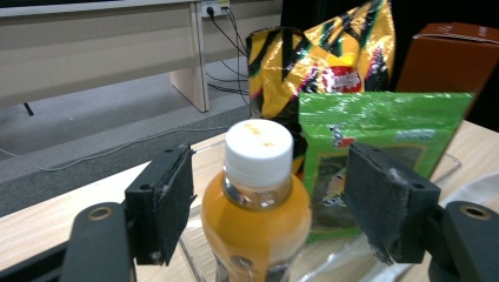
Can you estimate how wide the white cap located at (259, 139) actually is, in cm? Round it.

Probably around 3 cm.

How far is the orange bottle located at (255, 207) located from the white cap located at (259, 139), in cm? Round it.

Best guess: 3 cm.

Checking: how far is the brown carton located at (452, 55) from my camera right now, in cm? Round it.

I'd say 17 cm.

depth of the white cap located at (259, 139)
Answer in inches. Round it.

The white cap located at (259, 139) sits about 4 in away.

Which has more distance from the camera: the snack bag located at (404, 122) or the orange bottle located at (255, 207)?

The snack bag is more distant.

